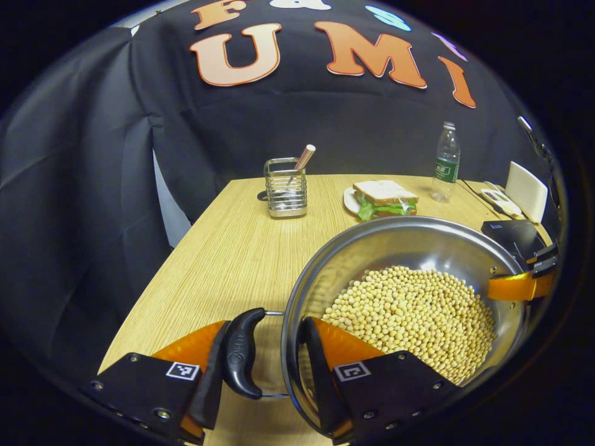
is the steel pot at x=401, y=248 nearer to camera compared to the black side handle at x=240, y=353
no
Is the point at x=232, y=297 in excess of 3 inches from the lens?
yes
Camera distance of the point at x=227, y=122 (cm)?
I'd estimate 58.3 centimeters.
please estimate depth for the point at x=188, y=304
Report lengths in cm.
Maybe 19.0 centimeters.
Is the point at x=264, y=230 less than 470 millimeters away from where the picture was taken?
yes
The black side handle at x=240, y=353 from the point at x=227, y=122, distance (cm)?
Straight line: 72.8 centimeters.
